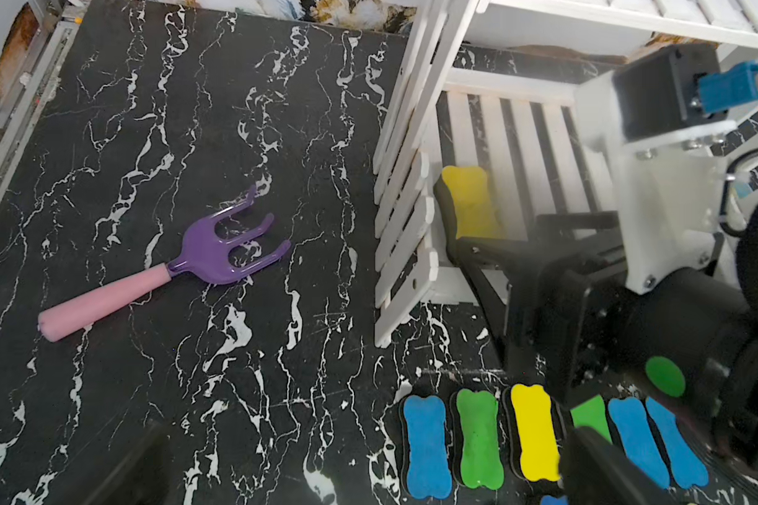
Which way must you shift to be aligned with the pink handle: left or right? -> That's left.
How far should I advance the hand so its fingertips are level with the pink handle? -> 21.6 centimeters.
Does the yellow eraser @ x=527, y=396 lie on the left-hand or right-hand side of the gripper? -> Should be right.
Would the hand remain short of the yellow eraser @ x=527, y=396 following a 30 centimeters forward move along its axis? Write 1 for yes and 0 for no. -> 0
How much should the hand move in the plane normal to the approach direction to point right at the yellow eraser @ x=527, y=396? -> Move the gripper 14.5 centimeters right and 22.1 centimeters down.
